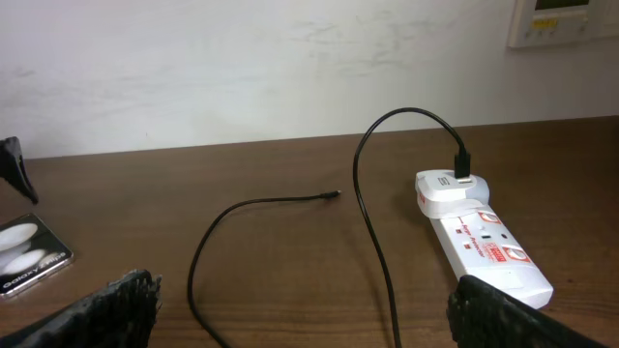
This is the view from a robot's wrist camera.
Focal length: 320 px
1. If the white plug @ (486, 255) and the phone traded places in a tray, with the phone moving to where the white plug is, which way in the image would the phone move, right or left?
Right.
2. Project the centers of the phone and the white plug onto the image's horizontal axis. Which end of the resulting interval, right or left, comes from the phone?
Left.
